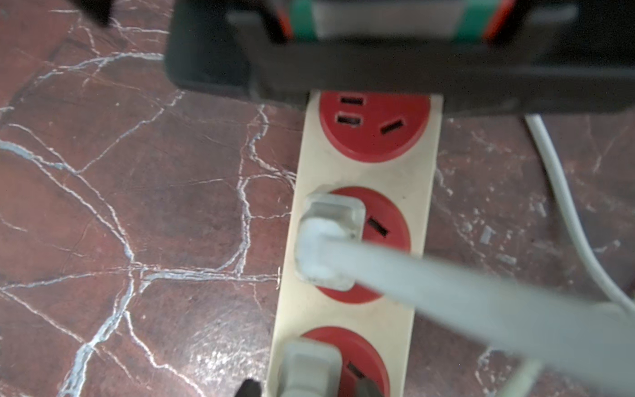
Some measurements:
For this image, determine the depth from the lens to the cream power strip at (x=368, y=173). Approximately 103 millimeters.
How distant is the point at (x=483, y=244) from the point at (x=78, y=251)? They're about 186 millimeters apart.
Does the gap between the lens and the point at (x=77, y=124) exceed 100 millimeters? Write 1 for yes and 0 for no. 1
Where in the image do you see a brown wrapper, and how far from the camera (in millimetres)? No brown wrapper in view, so I can't say.
